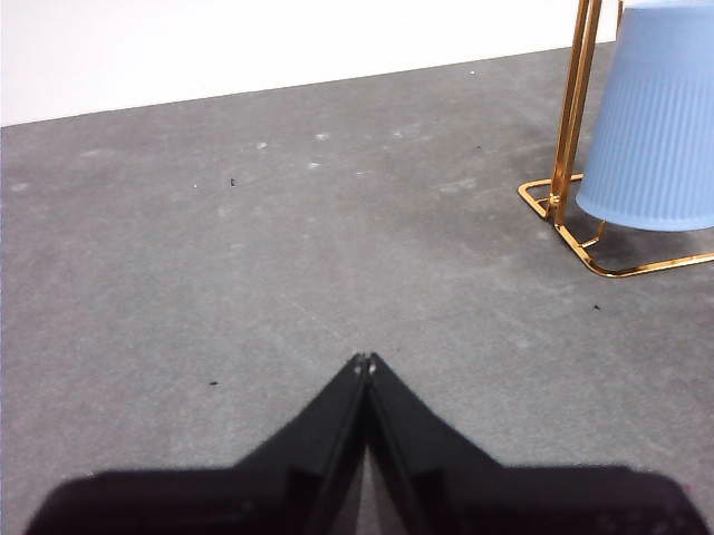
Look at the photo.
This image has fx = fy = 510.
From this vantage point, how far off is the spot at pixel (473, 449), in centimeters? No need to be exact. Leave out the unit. 8
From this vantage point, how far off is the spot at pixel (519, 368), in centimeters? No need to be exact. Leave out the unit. 26
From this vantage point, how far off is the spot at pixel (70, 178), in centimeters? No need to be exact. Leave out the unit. 50
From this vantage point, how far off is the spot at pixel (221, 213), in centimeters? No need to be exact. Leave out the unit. 42
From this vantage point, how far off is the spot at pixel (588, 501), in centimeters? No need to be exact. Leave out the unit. 5
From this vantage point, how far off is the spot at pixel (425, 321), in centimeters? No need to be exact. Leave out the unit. 30
